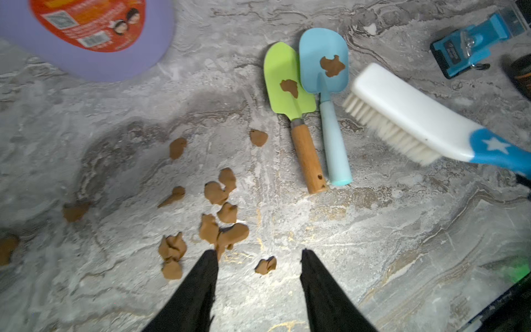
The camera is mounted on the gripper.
1. Along the line the hand is pointing, how far ahead of the fingertips does the wooden handle lie, in cm? A rough figure will do. Use a full sentence.
The axial distance from the jaws to the wooden handle is 13 cm.
2. Please give the horizontal and the vertical move that line up the jaws with the hand trowel at (292, 101). Report lengths in cm. A rough figure will do. Use a full sentence.
The lateral and vertical move bringing the gripper in line with the hand trowel at (292, 101) is 4 cm to the right and 4 cm up.
3. I need the approach-axis distance from the fingertips to the hand trowel at (292, 101). Report lengths in cm. A rough figure will do. Use a full sentence.
Only counting the approach direction, the hand trowel at (292, 101) is forward of the fingertip plane by 19 cm.
